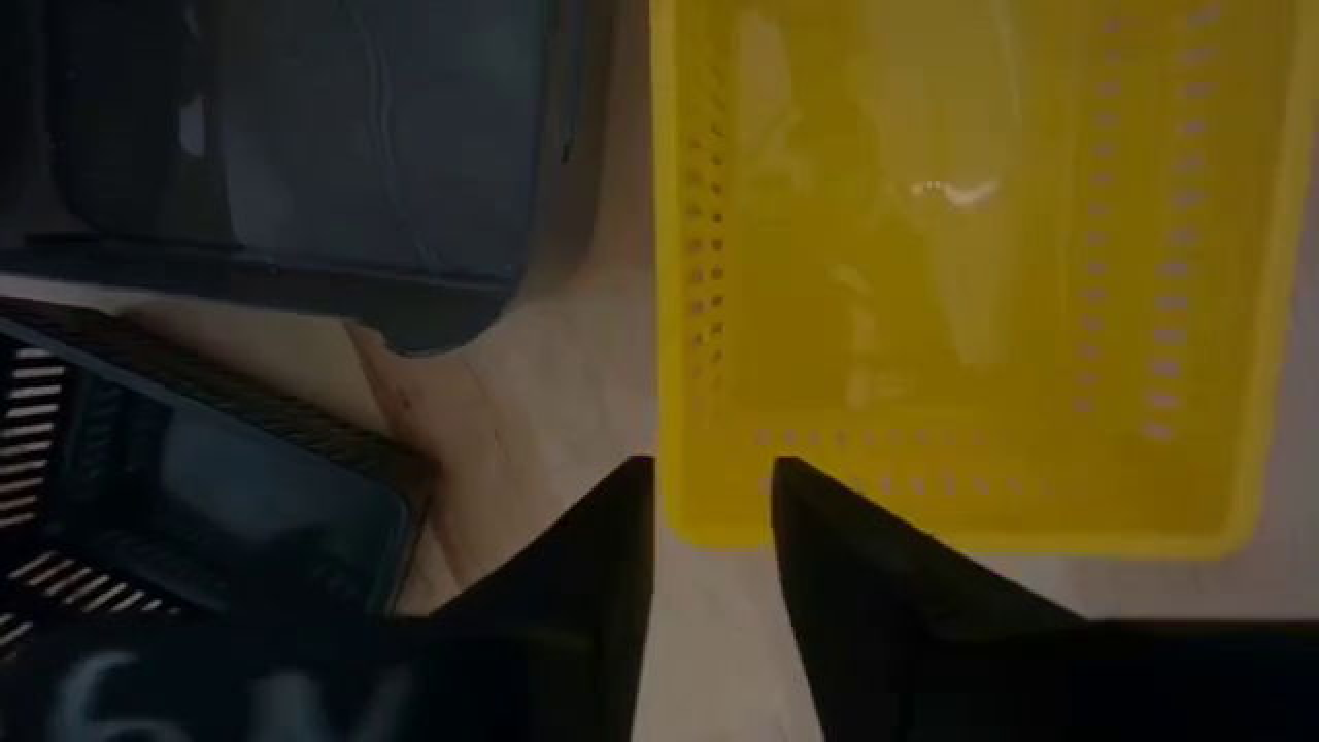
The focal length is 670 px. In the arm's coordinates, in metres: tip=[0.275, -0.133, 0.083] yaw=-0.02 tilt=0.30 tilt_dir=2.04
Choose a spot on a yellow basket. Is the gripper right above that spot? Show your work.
Yellow basket: pixel (969, 268)
Where the gripper would land: (743, 418)
Offset right in the image ≈ 0.064 m
Offset up in the image ≈ 0.042 m
Image right, in the arm's axes = (cos(yaw), sin(yaw)) = (cos(-0.02), sin(-0.02)) = (1.000, -0.020)
Image up, in the arm's axes = (-sin(yaw), cos(yaw)) = (0.020, 1.000)
Move = offset right × image right + offset up × image up = 0.064 × (1.000, -0.020) + 0.042 × (0.020, 1.000) = (0.065, 0.041) m
New position = tip + move = (0.275, -0.133) + (0.065, 0.041) = (0.340, -0.092) m
Distance to move = √(0.065² + 0.041²) = 0.077 m
Lined up (within 0.02 m)? 0.077 ≥ 0.02, so no
